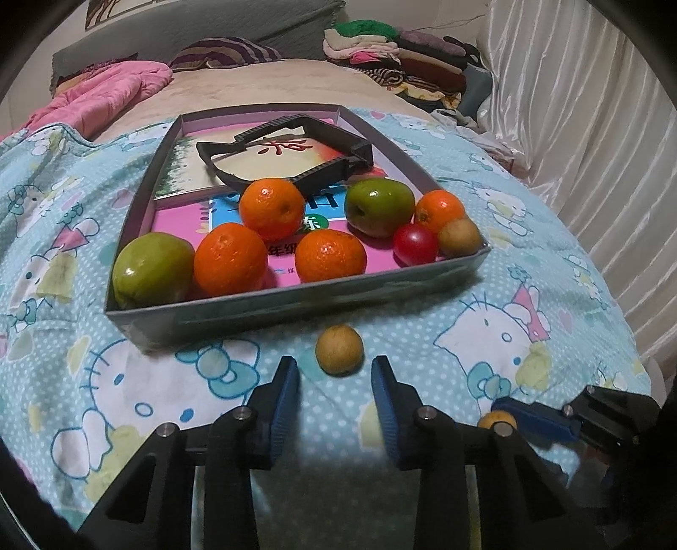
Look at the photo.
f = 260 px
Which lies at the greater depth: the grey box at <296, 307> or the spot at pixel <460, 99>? The spot at pixel <460, 99>
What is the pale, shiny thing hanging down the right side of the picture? A curtain.
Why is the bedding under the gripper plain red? It's light blue with cartoon cats.
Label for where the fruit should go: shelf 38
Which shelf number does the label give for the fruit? Shelf 38.
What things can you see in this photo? There's a shallow box of fruit with a dark strap-like object, a bed with patterned bedding, a pink blanket, a striped pillow, folded clothes, a pale curtain and black grippers.
